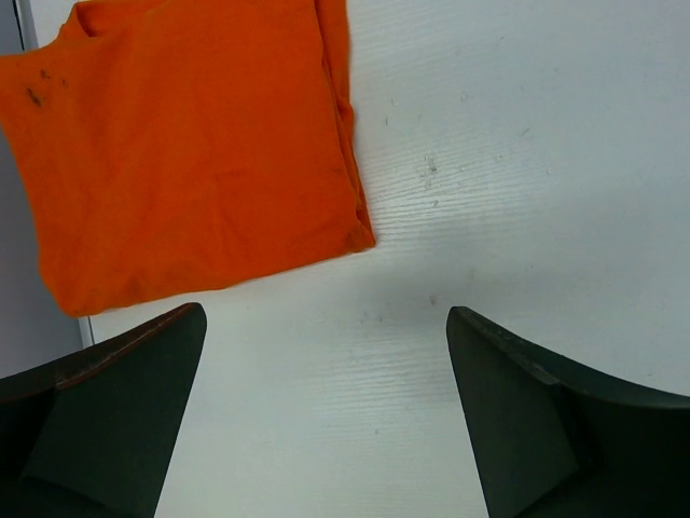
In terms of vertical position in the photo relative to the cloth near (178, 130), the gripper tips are further down.
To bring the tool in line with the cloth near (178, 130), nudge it left.
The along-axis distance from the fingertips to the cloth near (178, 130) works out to 7in.
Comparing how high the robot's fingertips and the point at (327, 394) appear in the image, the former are higher.
